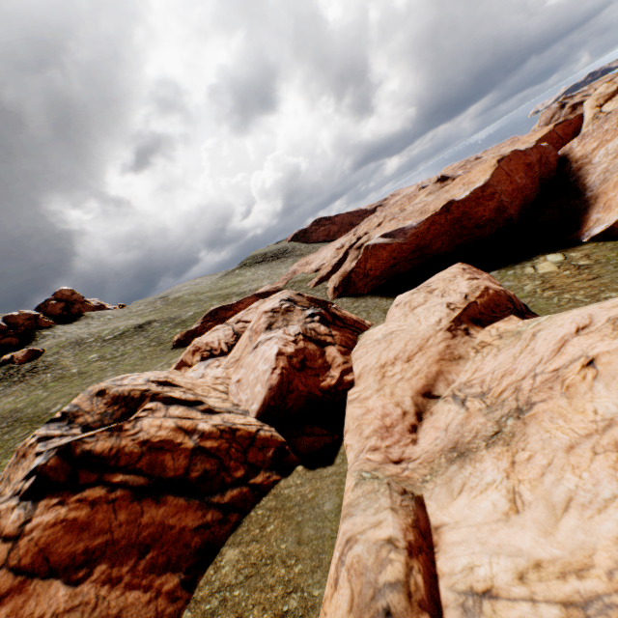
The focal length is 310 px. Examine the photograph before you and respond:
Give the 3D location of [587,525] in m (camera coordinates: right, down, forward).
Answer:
(7.25, 5.64, 8.04)

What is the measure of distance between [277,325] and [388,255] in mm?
18932

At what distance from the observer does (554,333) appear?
12586 mm

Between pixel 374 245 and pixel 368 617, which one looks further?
pixel 374 245

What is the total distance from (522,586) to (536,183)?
169ft

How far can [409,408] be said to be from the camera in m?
15.9

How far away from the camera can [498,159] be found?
38.2m

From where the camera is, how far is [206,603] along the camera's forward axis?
37.5 feet

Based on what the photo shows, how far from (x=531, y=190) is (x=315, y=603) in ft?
167

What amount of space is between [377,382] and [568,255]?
25199 millimetres

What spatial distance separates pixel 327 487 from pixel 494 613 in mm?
7783

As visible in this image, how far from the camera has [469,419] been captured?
13383 millimetres

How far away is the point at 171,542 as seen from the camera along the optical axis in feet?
41.8

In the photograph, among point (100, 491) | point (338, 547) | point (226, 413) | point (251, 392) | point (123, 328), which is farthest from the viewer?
point (123, 328)

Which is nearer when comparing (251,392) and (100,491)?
(100,491)

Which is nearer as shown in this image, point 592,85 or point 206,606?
point 206,606

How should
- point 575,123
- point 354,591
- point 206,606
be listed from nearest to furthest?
1. point 354,591
2. point 206,606
3. point 575,123

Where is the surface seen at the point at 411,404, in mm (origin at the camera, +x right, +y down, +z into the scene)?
(5320, 4920, 15984)

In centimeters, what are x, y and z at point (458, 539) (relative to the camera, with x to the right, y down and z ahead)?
(476, 735, 987)

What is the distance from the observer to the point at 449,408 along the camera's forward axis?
14734 mm

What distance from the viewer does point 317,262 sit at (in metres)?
55.1

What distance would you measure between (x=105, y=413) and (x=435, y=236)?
37433 mm

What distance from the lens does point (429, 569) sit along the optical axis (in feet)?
29.9
